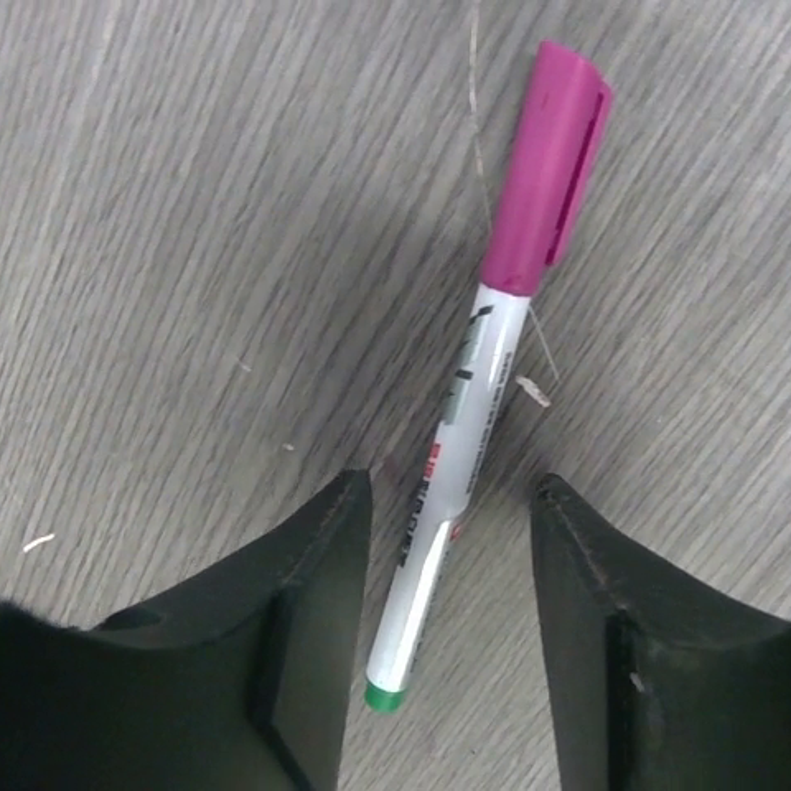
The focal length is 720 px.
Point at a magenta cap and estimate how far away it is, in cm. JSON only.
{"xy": [569, 91], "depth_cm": 11.8}
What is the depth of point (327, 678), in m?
0.106
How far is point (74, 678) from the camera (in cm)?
4.3
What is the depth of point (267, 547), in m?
0.101
